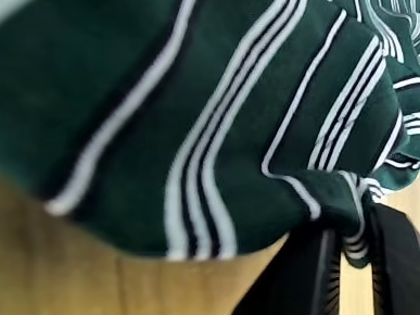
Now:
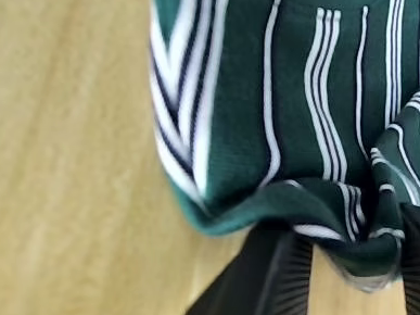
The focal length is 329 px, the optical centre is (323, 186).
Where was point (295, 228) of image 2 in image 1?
on the gripper
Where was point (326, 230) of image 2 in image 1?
moved
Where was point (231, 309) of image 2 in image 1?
on the gripper
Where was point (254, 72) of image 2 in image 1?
moved
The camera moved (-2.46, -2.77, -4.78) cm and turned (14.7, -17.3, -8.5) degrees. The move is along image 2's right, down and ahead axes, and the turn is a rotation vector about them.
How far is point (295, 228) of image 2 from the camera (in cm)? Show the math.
Same point in image 1: it moves with the camera, so can't triangulate
Depth by eye ≈ 8.2 cm
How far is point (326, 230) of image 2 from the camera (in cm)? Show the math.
Same point in image 1: it moved, so can't triangulate
Depth by eye ≈ 8.4 cm
